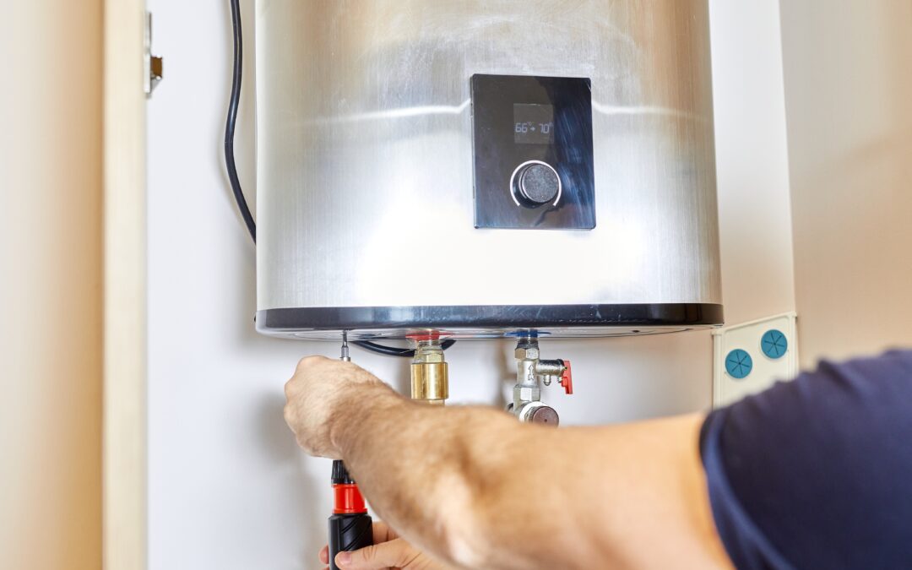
Q1. Which would need a longer box to fit in, the metal door latch or the black rim of water heater?
(A) the metal door latch (B) the black rim of water heater
A1. B

Q2. Quick check: width of the metal door latch? (Unit: centimetres)
A2. 1.7 centimeters.

Q3. So how far is the brass pipe fitting located at 430,373 from the black rim of water heater located at 490,317?
(A) 15.9 centimeters (B) 24.7 centimeters
A3. A

Q4. I want to know how far the brass pipe fitting is from the camera.
(A) 252.9 centimeters (B) 60.7 centimeters (C) 516.2 centimeters (D) 123.9 centimeters
A4. D

